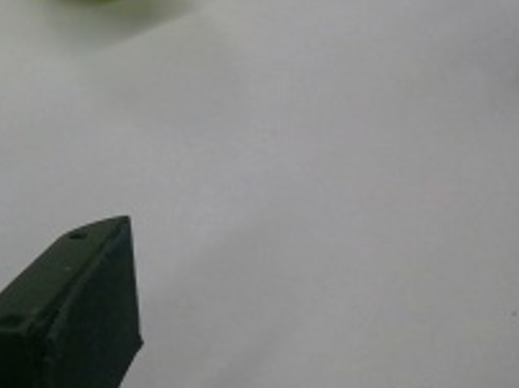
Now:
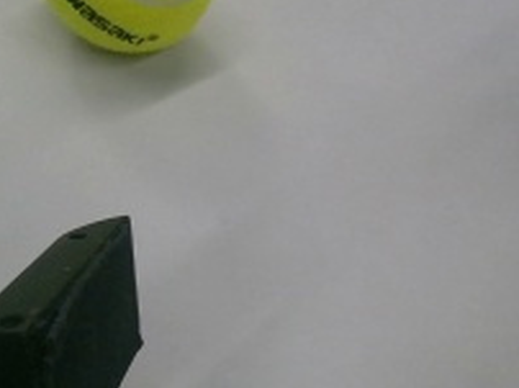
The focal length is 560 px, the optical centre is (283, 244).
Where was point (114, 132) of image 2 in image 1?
[86, 65]
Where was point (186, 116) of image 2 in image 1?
[156, 53]
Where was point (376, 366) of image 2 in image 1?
[339, 279]
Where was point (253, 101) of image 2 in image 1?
[223, 40]
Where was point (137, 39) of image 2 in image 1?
out of view
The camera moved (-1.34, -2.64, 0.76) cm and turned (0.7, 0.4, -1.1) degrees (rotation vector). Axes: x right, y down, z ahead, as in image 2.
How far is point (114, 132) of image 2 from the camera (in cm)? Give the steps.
Same point in image 1: (86, 65)
Lens distortion: small
Without the rotation = (86, 65) rotated by (-0.7, -0.4, 1.1) degrees = (86, 68)
Parallax in y = 68 − 132 = -64 px
Pixels from centre = 68 − 244 = -176 px
Depth = (focal length × move down − pixels from centre × move ahead) / parallax = (560 × (-2.64) − (-176) × 0.76) / (-64) = (-1478.4 − (-133.76)) / (-64) = -1344.64 / (-64) = 21.0 cm
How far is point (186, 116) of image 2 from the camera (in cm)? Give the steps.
Same point in image 1: (156, 53)
Lens distortion: small
Without the rotation = (156, 53) rotated by (-0.7, -0.4, 1.1) degrees = (156, 58)
Parallax in y = 58 − 116 = -58 px
Pixels from centre = 58 − 244 = -186 px
Depth = (focal length × move down − pixels from centre × move ahead) / parallax = (560 × (-2.64) − (-186) × 0.76) / (-58) = (-1478.4 − (-141.36)) / (-58) = -1337.04 / (-58) = 23.1 cm
